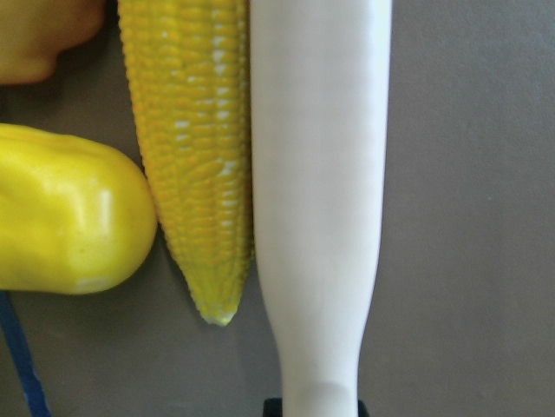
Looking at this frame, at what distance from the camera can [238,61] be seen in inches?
4.63

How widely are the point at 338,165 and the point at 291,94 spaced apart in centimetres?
2.1

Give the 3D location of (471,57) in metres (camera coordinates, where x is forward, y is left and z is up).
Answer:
(0.172, -0.083, 0.064)

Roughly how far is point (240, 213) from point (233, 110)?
34 mm

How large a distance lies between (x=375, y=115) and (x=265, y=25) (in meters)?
0.04

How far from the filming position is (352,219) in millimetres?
105

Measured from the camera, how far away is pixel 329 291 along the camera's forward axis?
0.349 feet

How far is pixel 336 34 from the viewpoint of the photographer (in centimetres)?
9.6

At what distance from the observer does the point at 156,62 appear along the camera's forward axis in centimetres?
11.7

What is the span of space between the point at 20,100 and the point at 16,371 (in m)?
0.13

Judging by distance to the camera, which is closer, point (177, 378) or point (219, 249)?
point (219, 249)

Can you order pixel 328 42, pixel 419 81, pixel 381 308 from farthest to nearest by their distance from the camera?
pixel 381 308 → pixel 419 81 → pixel 328 42

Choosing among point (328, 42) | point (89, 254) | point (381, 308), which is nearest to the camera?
point (328, 42)

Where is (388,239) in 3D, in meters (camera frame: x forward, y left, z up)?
(0.192, -0.052, -0.015)

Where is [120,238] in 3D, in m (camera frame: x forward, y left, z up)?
(0.137, 0.054, -0.011)

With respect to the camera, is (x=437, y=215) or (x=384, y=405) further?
(x=384, y=405)

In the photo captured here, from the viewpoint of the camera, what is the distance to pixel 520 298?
20.4 centimetres

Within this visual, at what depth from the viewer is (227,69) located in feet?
0.39

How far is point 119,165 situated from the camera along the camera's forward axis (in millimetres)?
142

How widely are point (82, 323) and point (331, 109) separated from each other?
164 mm

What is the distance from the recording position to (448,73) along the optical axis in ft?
0.57

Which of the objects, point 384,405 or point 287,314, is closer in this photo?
point 287,314

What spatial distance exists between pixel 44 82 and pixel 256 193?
113mm
